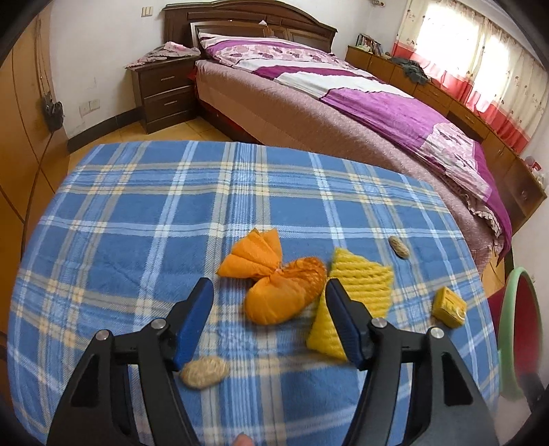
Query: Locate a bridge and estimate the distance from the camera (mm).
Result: I can't tell, because I don't see any bridge.
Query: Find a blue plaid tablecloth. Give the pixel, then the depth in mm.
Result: (137, 219), 158 millimetres
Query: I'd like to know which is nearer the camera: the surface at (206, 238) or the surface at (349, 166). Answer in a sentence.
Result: The surface at (206, 238) is closer to the camera.
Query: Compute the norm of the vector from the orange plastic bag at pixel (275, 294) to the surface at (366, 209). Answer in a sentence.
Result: I get 150 millimetres.
